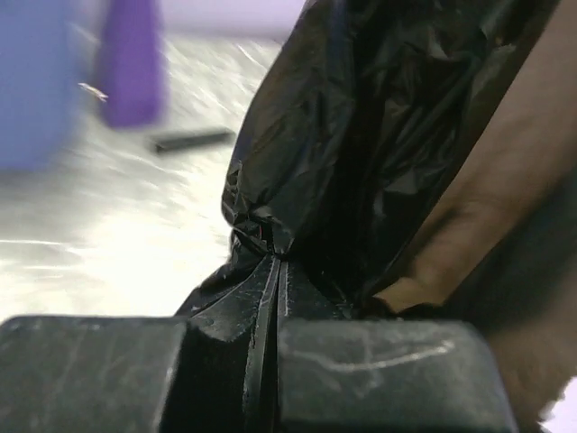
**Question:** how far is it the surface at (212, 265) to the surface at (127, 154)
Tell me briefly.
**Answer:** Estimated: 19.4 cm.

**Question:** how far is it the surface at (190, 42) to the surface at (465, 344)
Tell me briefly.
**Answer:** Estimated: 70.9 cm.

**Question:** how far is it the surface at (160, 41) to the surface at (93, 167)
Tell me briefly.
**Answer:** Estimated: 18.2 cm.

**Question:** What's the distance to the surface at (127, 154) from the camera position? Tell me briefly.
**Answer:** Maybe 48.7 cm.

